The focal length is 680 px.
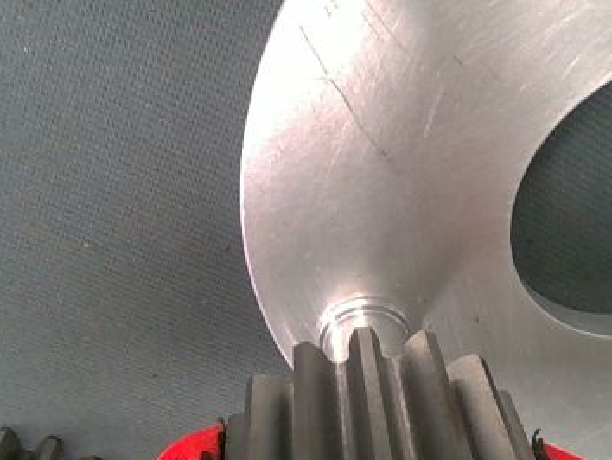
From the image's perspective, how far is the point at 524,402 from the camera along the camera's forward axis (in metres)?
0.13

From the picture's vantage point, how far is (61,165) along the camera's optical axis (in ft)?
0.37

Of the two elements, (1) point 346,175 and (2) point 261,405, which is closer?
(2) point 261,405

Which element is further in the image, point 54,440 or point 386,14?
point 54,440

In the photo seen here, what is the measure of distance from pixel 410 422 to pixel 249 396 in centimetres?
2.2

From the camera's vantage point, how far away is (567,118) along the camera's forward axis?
0.360 ft

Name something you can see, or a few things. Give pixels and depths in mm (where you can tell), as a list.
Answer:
- plate (438, 134): 104 mm
- bare short peg (360, 319)

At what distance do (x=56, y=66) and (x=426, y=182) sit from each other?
0.06m

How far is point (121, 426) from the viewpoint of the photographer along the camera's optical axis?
14.0 cm

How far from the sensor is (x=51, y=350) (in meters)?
0.13

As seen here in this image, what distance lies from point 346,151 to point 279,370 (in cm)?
5.1

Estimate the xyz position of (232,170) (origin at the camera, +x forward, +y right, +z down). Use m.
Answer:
(0.114, -0.012, -0.010)

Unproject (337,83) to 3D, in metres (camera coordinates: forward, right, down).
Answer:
(0.101, 0.005, -0.021)

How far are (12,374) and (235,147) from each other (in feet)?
0.22

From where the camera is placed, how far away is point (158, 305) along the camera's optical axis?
0.413 feet

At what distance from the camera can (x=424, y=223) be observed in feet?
0.36

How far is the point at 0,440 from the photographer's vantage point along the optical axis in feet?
0.45

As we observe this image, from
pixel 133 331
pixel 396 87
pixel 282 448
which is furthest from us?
pixel 133 331
